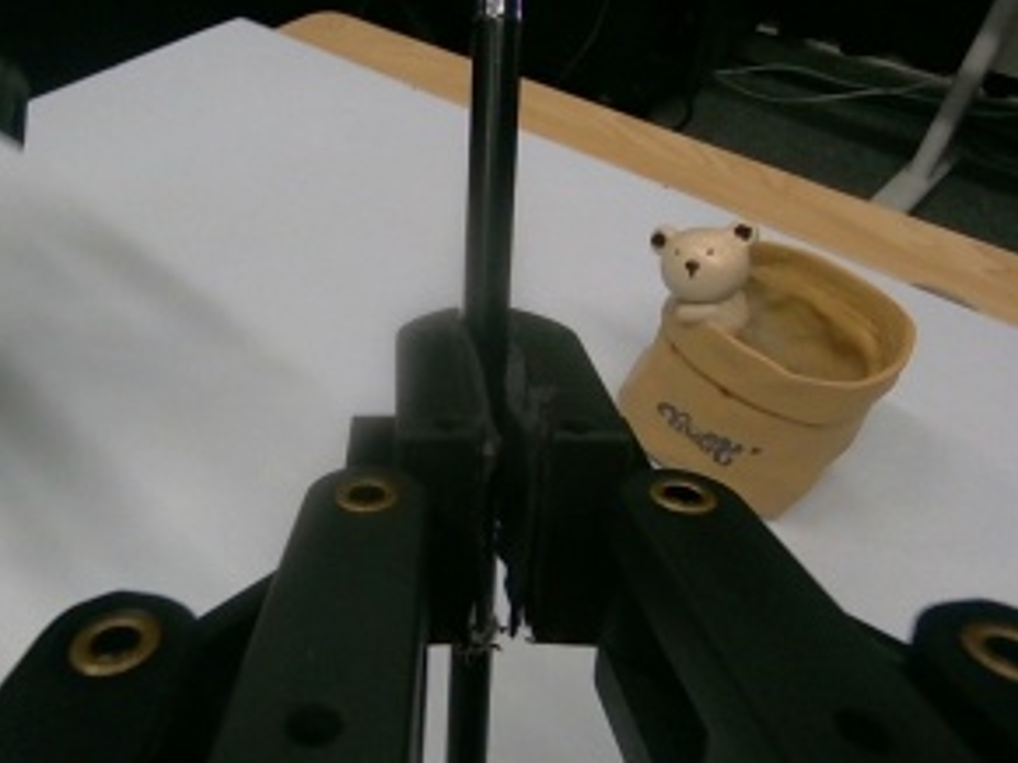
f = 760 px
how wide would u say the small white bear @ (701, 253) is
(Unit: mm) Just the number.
26
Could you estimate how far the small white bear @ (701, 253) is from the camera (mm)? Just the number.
246
